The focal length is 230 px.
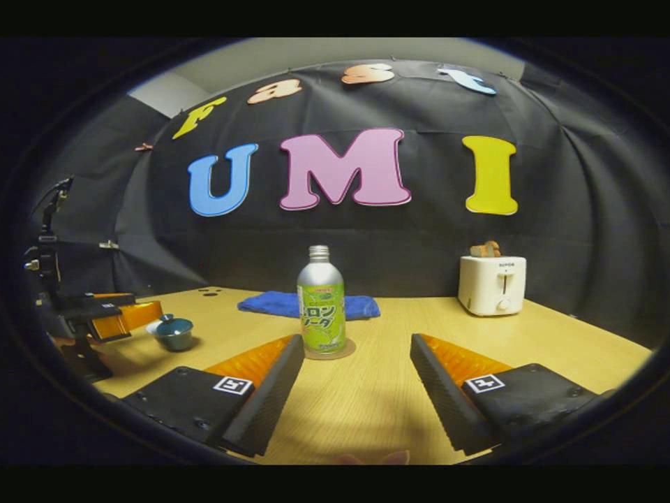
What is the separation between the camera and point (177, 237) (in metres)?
0.68

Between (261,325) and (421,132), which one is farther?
(421,132)

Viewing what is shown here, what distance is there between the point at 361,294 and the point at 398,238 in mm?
218

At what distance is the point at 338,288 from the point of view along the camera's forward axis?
0.966ft

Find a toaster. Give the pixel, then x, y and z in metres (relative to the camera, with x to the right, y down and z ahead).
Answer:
[492,284], at (0.323, 0.077, 0.370)

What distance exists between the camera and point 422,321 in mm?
425

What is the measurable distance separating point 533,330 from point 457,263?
1.088 feet

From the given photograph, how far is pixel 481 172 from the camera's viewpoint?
19.49 inches

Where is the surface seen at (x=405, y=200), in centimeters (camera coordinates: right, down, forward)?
(19.1, -16.1, 57.0)

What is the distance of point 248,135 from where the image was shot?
62.9cm

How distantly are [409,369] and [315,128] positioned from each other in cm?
72.1

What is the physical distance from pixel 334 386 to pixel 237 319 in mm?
331

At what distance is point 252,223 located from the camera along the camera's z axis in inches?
26.37

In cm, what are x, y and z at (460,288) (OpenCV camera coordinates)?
(34.9, 11.6, 54.2)

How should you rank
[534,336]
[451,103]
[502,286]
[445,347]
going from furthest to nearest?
[451,103]
[502,286]
[534,336]
[445,347]

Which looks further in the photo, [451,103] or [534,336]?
[451,103]

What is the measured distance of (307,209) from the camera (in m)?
0.63

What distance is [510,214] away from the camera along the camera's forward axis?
489 mm
